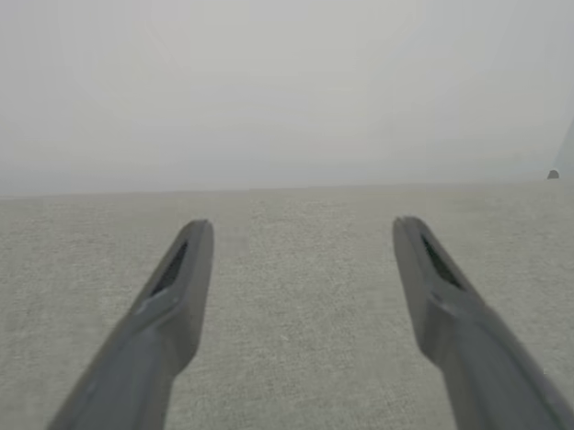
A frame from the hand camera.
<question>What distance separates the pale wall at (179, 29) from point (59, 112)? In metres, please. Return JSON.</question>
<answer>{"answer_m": 0.150}</answer>
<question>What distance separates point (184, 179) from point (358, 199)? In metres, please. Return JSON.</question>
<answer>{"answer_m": 0.244}</answer>
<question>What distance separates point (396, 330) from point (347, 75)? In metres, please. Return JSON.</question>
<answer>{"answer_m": 0.360}</answer>
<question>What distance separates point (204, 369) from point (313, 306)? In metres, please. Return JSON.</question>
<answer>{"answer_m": 0.072}</answer>
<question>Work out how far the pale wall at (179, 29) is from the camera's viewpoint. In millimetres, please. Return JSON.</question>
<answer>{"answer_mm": 449}</answer>
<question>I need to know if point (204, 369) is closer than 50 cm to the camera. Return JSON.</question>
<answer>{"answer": true}</answer>
